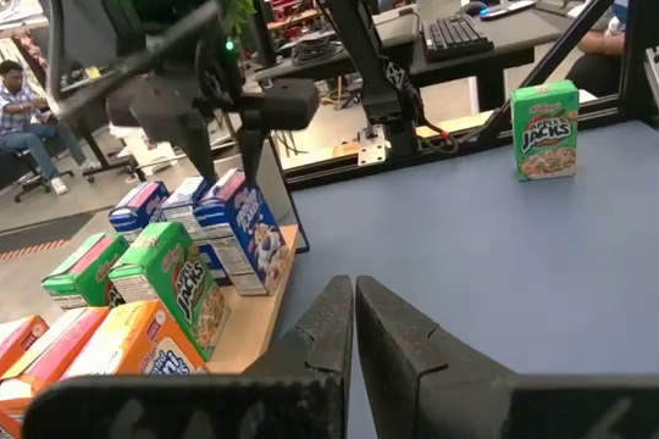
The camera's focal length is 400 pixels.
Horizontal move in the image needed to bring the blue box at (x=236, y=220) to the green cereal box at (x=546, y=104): right.
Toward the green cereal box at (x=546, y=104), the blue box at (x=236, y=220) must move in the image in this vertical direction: up.
